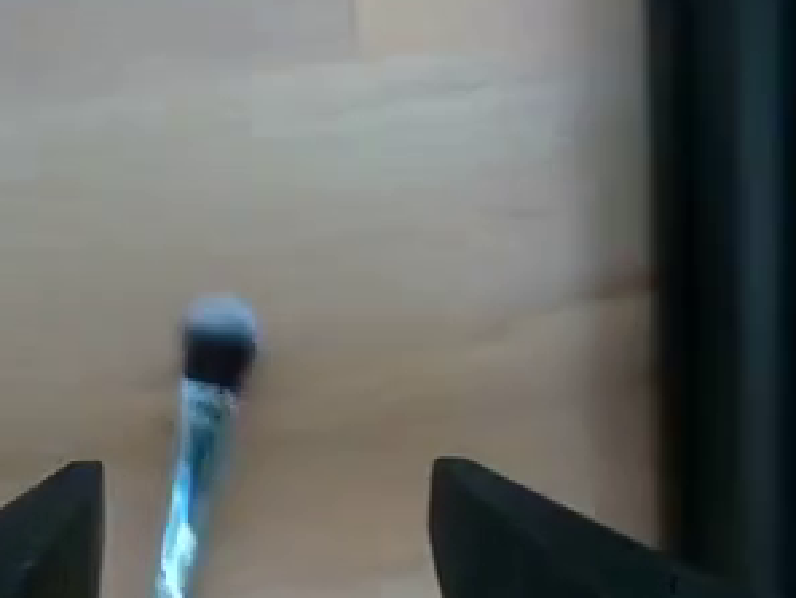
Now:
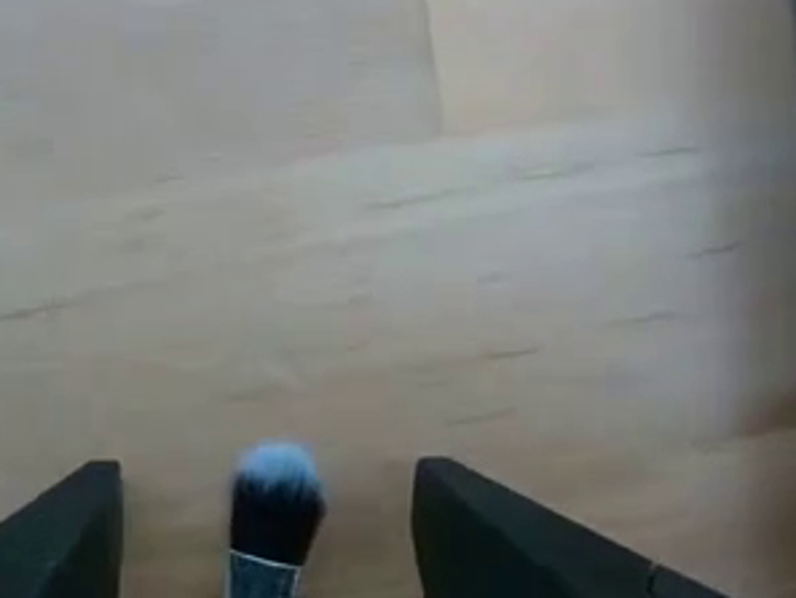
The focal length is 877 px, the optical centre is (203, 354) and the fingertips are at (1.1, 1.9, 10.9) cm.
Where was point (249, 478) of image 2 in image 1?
[198, 327]
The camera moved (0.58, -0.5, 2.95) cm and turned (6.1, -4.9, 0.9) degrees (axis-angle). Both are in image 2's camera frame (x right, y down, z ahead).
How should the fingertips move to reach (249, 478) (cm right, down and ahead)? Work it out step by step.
Same point in image 1: (198, 327)
Lens distortion: small
Without the rotation = (198, 327) rotated by (-6.1, 4.9, -0.9) degrees = (274, 420)
Parallax in y = 420 - 478 = -58 px
Pixels from centre = 420 - 354 = 66 px
Depth = (focal length · move down - pixels from centre · move ahead) / parallax = (877 · (-0.5) - 66 · 2.95) / (-58) = (-438.5 - 194.7) / (-58) = -633.2 / (-58) = 10.9 cm
Right of the camera = (x - centre x) · depth / focal length = (249 - 203) · 10.9 / 877 = 0.6 cm
Down from the camera = (y - centre y) · depth / focal length = (478 - 354) · 10.9 / 877 = 1.5 cm
Offset = (right, down, depth) - fingertips = (0.6, 1.5, 10.9) - (1.1, 1.9, 10.9) = (-0.5, -0.4, 0.0) cm
Would closing now pinch that exact spot? yes
